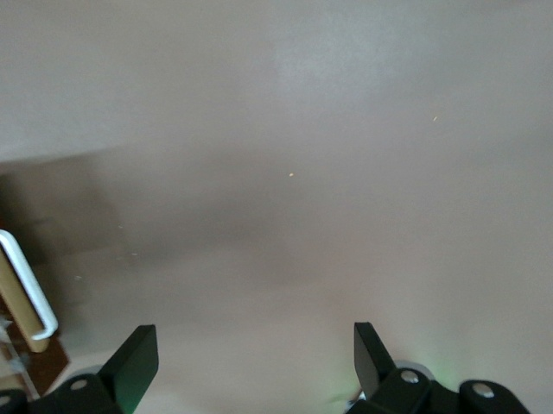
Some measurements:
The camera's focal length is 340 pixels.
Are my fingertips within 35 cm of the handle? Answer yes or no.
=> No.
